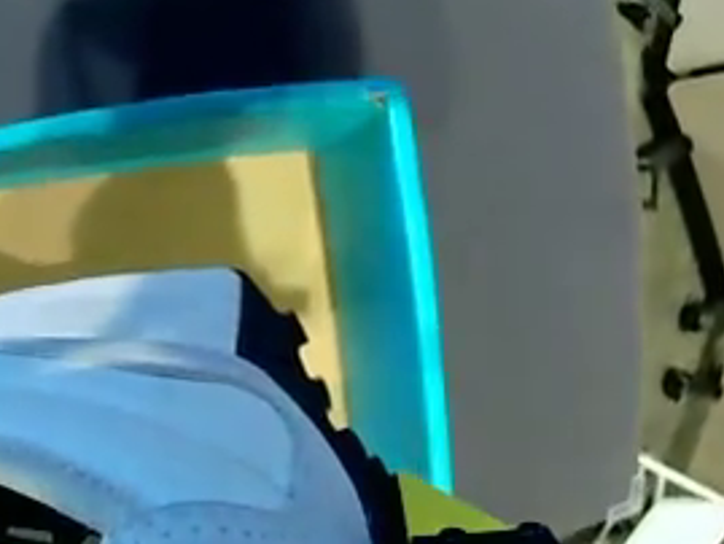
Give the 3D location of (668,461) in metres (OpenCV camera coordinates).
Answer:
(0.890, 0.555, 1.418)

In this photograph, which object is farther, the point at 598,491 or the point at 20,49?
the point at 598,491

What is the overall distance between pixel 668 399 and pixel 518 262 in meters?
1.35

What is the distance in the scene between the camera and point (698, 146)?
1.18 metres

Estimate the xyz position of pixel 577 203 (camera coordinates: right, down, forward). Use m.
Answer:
(0.150, -0.047, 0.376)

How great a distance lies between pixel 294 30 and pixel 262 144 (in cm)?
8.7

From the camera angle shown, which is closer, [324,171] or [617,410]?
[324,171]

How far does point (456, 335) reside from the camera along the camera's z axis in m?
0.36

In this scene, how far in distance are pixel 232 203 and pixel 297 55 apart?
95 mm

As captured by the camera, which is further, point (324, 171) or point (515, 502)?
point (515, 502)

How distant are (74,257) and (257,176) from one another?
114 millimetres

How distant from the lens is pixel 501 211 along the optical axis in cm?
36.1

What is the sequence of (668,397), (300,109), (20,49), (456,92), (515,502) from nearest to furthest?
(300,109), (20,49), (456,92), (515,502), (668,397)

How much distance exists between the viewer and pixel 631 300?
0.40 metres

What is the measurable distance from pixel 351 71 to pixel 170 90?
106 millimetres

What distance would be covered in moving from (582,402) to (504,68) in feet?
0.81

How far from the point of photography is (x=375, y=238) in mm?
231

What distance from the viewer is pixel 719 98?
3.382 ft

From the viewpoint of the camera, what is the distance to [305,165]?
318 millimetres

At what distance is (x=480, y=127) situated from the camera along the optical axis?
35.0cm

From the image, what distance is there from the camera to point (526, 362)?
1.247ft

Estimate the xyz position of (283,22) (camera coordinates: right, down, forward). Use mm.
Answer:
(-46, -146, 309)

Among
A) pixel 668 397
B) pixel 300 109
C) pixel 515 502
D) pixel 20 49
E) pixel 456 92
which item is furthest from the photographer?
pixel 668 397
